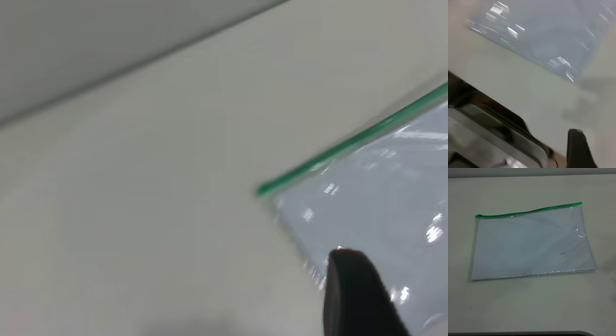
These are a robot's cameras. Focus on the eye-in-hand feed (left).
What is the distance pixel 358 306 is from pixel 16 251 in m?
0.621

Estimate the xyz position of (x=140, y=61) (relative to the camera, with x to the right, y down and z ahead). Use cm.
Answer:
(-11.2, -14.2, 72.0)

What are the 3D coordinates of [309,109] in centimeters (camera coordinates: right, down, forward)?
(11.0, -7.5, 69.7)

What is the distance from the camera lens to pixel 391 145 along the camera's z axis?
0.677 m

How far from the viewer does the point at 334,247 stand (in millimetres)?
640

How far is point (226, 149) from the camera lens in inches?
26.93

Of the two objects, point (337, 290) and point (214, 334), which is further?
point (214, 334)

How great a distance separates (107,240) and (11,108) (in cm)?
20.9

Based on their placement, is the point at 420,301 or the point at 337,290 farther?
the point at 420,301

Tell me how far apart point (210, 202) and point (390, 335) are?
576mm

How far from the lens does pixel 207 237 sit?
2.134 feet

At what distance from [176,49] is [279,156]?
204 mm

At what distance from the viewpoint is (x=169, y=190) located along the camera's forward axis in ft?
2.198

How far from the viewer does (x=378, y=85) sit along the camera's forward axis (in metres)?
0.704

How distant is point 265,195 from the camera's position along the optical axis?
0.663 meters

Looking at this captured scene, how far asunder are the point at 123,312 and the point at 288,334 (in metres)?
0.192

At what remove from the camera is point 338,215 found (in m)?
0.652

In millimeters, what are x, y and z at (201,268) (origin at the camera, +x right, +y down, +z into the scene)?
(-27, 119, 640)

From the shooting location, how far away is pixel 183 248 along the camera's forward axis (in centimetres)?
64.8

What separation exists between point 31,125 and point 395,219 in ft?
1.549

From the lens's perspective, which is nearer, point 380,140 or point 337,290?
point 337,290
